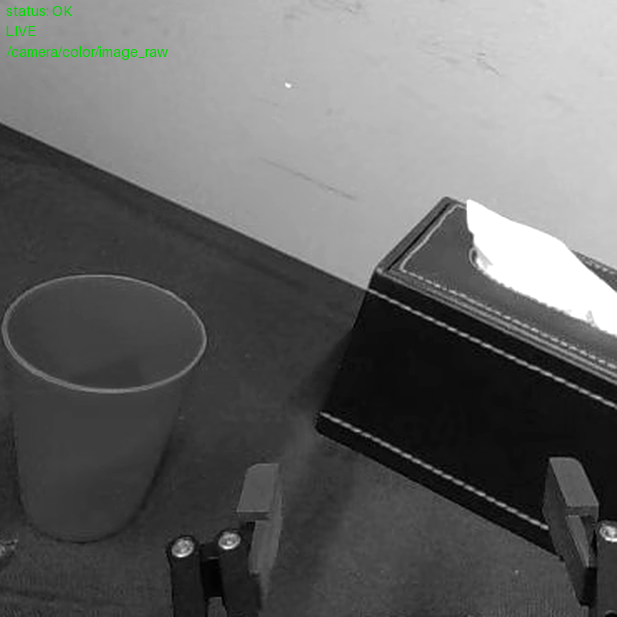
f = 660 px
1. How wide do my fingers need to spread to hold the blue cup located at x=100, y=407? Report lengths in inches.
Around 2.1 in
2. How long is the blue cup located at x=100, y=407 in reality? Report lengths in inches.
Around 3.7 in
